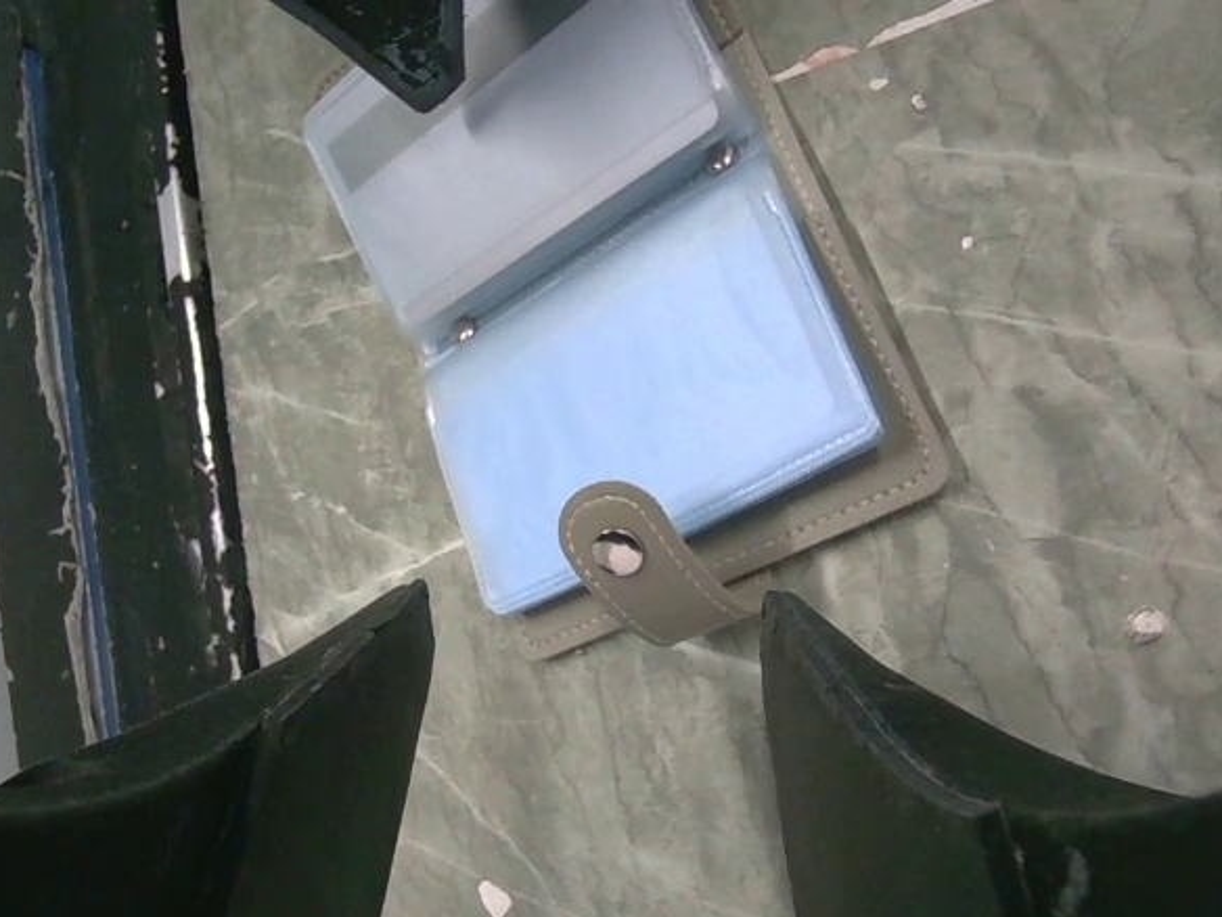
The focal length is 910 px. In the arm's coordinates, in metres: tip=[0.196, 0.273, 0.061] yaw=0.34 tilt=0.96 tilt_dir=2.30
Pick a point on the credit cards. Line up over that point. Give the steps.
Credit cards: pixel (549, 155)
Going straight down, the gripper lands at: (641, 600)
Gap right in the picture ≈ -0.029 m
Gap up in the picture ≈ 0.091 m
Picture right, in the arm's axes = (cos(yaw), sin(yaw)) = (cos(0.34), sin(0.34)) = (0.943, 0.333)
Picture up, in the arm's axes = (-sin(yaw), cos(yaw)) = (-0.333, 0.943)
Move = gap right · picture right + gap up · picture up = -0.029 · (0.943, 0.333) + 0.091 · (-0.333, 0.943) = (-0.058, 0.076) m
Goal = tip + move = (0.196, 0.273) + (-0.058, 0.076) = (0.138, 0.349) m
Length of the move = √((-0.058)² + 0.076²) = 0.096 m
Already lined up (within 0.02 m)? 0.096 ≥ 0.02, so no
